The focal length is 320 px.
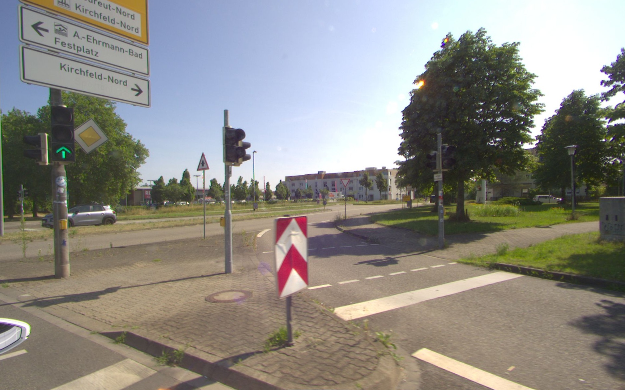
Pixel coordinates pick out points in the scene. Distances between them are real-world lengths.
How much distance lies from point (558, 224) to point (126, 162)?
44903 millimetres

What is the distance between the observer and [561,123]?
108 feet

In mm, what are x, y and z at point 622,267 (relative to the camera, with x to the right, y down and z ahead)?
(6251, 1301, 6454)

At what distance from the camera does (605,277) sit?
5.89 meters

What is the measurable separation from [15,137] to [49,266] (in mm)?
39707

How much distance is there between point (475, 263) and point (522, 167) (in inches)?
389

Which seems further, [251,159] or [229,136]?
[251,159]

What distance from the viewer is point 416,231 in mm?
14222

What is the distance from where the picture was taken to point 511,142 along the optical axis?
574 inches

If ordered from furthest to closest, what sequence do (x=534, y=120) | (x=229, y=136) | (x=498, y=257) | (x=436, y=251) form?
1. (x=534, y=120)
2. (x=436, y=251)
3. (x=498, y=257)
4. (x=229, y=136)

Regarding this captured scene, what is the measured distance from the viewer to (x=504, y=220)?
18128 millimetres

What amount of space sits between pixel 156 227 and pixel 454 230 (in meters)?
16.7

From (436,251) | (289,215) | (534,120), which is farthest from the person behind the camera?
(289,215)

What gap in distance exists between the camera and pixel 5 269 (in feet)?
24.4

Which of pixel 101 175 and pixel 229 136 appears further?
pixel 101 175

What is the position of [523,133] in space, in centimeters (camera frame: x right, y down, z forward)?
(1033, -319, 1570)

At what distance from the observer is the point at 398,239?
1289 cm

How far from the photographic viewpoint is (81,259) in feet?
28.5

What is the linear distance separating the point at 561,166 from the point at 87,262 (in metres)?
39.7

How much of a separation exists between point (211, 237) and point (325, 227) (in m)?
8.30

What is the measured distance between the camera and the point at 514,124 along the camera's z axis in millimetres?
15326

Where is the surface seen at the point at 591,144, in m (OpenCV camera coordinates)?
(27.07, -5.30, 31.05)

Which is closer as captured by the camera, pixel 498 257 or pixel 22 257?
pixel 498 257
